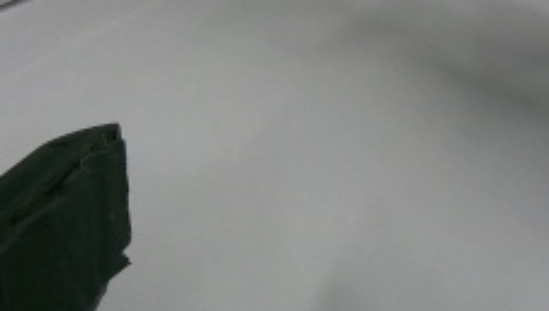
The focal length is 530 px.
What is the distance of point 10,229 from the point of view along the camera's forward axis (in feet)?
0.22

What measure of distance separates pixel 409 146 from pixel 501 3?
0.22 metres

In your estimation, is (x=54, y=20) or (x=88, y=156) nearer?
(x=88, y=156)

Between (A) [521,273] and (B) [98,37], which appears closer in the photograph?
(A) [521,273]

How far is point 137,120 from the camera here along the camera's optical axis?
23.5 cm

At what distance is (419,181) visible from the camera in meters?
0.24

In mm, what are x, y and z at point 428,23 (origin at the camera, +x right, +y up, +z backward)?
(109, 93, -362)

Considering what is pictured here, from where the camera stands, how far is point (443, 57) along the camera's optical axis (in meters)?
0.33

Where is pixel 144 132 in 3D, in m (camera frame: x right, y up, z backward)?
(-0.055, 0.010, -0.230)

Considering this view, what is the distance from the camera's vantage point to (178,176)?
8.54 inches

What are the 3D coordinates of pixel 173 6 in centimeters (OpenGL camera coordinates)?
(-5.8, 8.7, -30.9)

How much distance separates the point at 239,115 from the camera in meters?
0.25

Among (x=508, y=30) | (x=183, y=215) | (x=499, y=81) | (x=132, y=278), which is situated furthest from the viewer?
(x=508, y=30)

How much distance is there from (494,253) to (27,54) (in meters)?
0.23

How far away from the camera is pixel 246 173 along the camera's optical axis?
0.23m

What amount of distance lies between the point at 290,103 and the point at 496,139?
115 millimetres

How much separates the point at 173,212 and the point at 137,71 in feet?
0.29

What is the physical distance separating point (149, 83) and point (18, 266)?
0.20m

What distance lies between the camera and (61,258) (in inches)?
3.04

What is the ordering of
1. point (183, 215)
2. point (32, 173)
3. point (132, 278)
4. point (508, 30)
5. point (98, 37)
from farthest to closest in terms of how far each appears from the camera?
point (508, 30), point (98, 37), point (183, 215), point (132, 278), point (32, 173)

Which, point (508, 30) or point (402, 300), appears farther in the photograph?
point (508, 30)

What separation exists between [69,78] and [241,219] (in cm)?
10.8

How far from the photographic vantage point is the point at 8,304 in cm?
6.6
